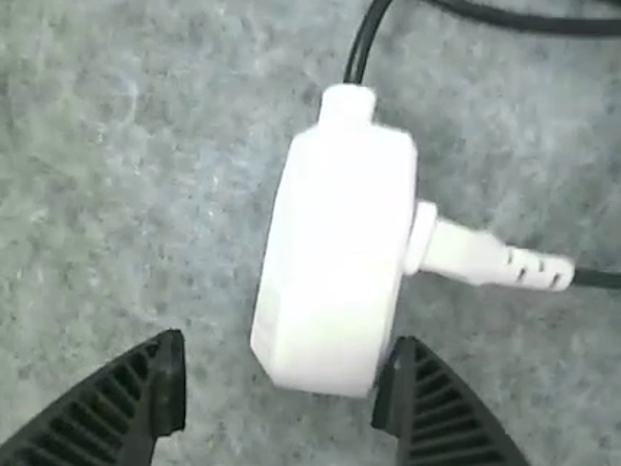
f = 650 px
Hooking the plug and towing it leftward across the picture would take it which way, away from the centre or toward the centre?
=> Toward the centre
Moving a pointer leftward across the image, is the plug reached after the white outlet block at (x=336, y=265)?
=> No
